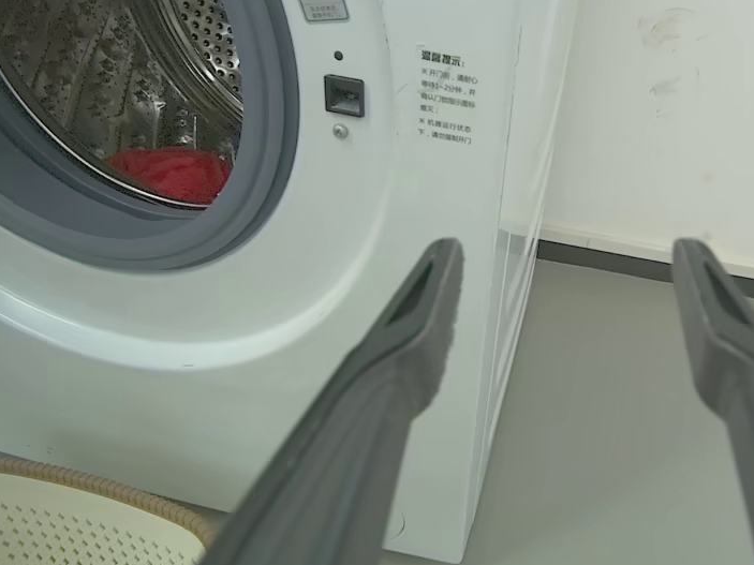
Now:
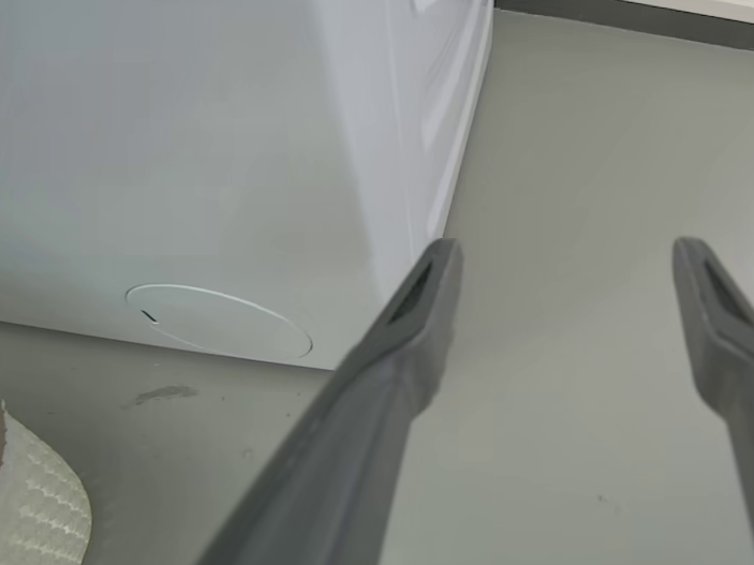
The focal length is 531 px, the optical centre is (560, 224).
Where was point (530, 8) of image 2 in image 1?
[563, 259]
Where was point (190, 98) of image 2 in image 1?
hidden
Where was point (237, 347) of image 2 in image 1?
hidden
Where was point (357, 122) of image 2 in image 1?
[483, 376]
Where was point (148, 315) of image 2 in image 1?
hidden
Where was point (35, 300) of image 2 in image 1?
[216, 479]
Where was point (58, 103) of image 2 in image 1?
[330, 361]
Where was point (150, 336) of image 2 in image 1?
hidden
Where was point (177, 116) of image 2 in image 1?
hidden
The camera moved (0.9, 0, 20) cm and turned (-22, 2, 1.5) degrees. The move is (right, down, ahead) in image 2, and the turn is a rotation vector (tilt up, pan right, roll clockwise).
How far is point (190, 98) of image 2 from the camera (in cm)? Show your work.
Same point in image 1: hidden, so can't triangulate
Estimated depth ~ 19.4 cm
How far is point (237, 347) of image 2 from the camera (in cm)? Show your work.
Same point in image 1: hidden, so can't triangulate
Estimated depth ~ 38.1 cm
